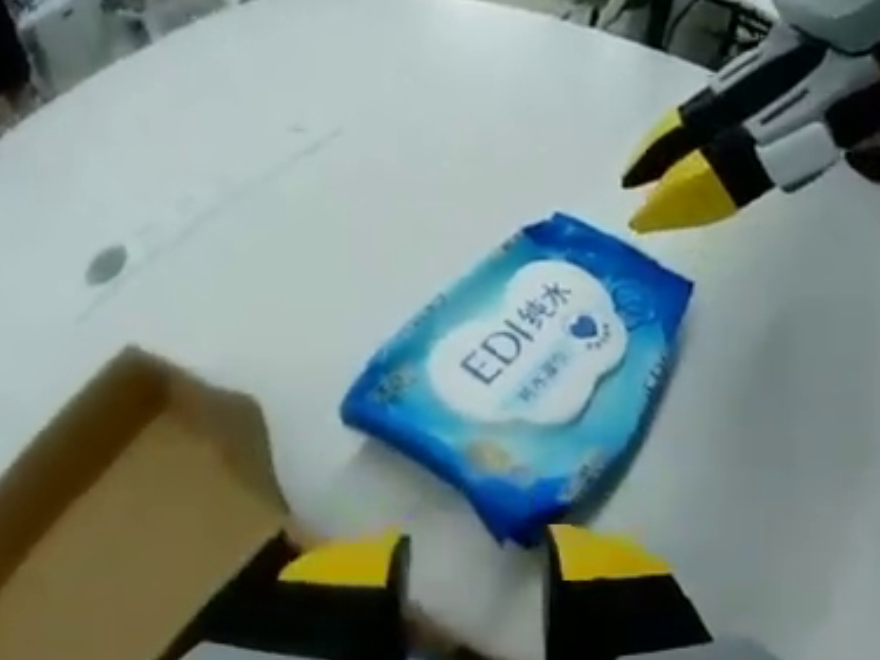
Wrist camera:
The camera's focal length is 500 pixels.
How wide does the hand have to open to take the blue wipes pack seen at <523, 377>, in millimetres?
117 millimetres
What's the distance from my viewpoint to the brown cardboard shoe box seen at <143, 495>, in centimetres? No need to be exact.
19 centimetres
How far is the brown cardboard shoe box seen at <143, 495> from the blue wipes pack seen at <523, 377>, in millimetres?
198 millimetres
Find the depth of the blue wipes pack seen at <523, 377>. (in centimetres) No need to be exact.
22 centimetres
